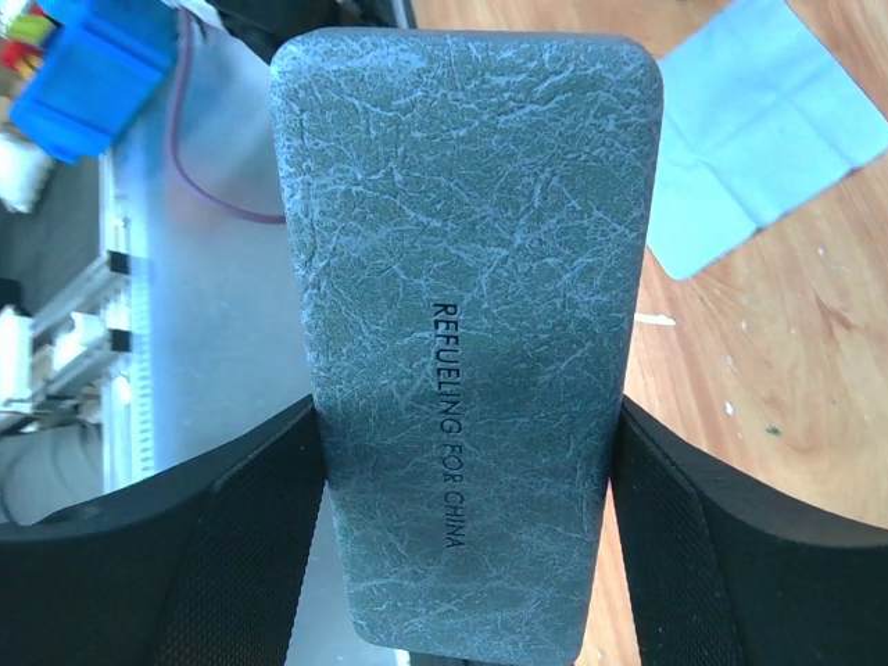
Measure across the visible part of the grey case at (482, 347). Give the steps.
Actual size ≈ 6.1 cm
Endpoints: (306, 343), (627, 352)
Apparent size = √((627 − 306)² + (352 − 343)²) = 321 px
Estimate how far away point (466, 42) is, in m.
0.091
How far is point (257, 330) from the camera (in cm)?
59.7
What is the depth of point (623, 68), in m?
0.090
